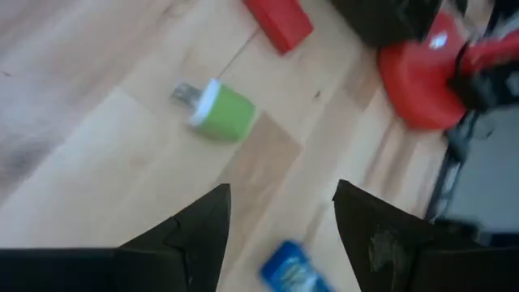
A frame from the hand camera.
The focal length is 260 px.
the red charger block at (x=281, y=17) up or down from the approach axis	Up.
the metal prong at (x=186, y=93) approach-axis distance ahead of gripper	0.087 metres.
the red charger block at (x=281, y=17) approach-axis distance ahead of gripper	0.141 metres.
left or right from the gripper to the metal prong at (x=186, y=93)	Left.
